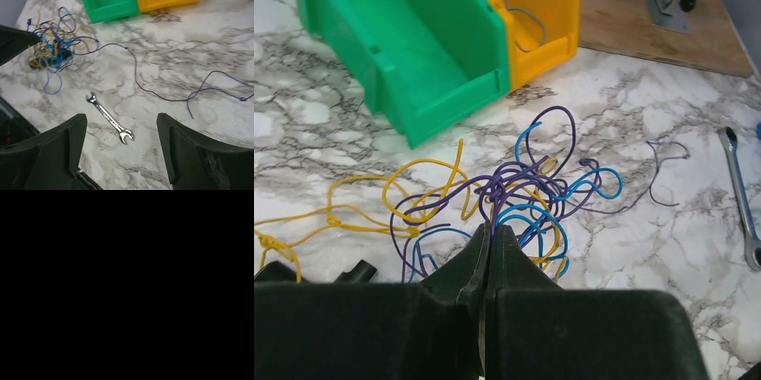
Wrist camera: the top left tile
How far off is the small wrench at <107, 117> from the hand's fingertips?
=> 7.6 in
